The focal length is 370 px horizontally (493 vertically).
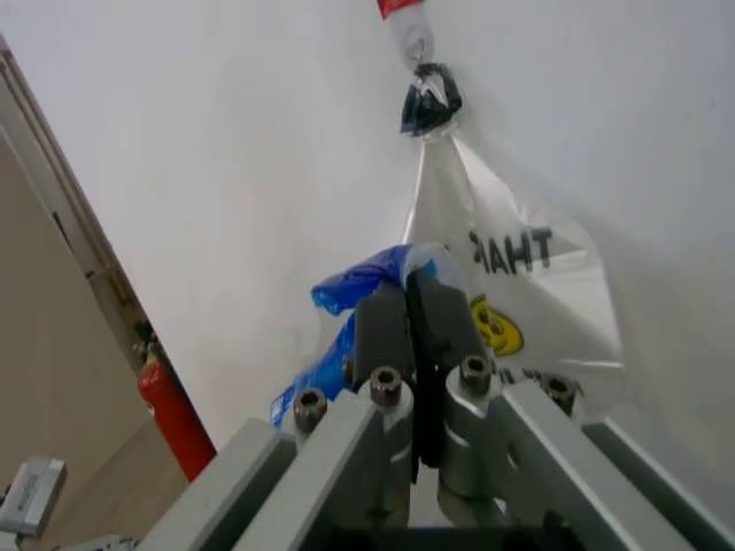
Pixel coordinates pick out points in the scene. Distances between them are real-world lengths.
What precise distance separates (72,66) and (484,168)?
775 millimetres

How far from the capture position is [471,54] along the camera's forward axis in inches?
16.14

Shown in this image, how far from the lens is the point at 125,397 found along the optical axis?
6.822ft

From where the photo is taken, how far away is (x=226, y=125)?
0.589 metres

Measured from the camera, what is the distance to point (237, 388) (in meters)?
0.832

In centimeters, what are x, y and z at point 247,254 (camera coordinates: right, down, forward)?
(-20.8, -3.1, 66.9)

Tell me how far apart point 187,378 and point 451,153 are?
0.767 metres

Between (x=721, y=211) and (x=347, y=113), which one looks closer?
(x=721, y=211)

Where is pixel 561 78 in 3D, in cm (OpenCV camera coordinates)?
(20.4, -15.4, 38.2)

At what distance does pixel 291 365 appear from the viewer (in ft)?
2.380

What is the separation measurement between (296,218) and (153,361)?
63.9 cm

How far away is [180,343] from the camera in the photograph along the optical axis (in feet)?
2.840

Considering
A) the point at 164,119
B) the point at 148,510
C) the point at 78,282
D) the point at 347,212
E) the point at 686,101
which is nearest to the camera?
the point at 686,101

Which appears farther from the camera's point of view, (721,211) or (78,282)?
(78,282)

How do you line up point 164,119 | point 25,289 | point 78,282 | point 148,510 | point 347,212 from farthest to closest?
point 78,282
point 25,289
point 148,510
point 164,119
point 347,212

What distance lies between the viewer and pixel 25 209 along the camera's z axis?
1839 mm

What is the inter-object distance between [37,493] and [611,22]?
1.710 ft

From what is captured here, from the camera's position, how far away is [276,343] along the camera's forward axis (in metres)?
0.723

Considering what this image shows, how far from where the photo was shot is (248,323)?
2.411 feet

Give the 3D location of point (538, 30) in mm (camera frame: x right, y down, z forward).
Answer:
(178, -189, 377)

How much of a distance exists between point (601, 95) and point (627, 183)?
7.5 centimetres

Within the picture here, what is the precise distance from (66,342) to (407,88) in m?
2.176
